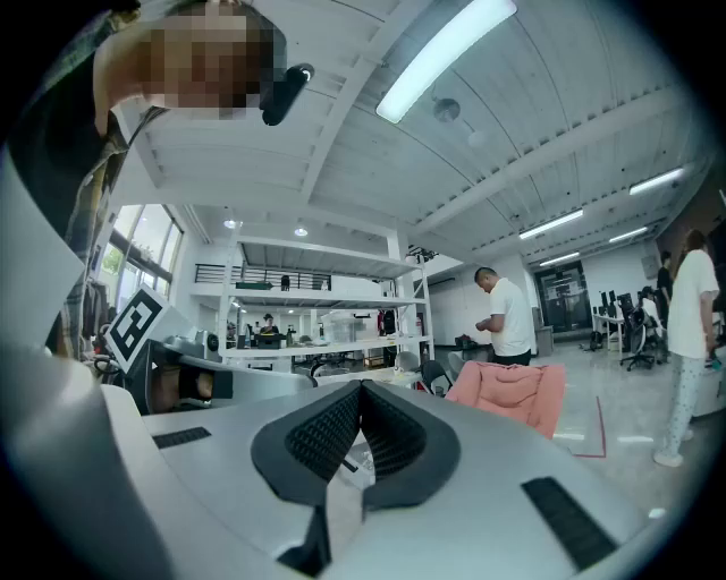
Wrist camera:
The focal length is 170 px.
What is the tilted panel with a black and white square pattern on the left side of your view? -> It is a visual marker, like those used for tracking.
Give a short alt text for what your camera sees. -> Fisheye view of people in a bright workspace
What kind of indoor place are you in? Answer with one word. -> Workshop
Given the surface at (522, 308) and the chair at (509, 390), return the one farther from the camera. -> The surface at (522, 308)
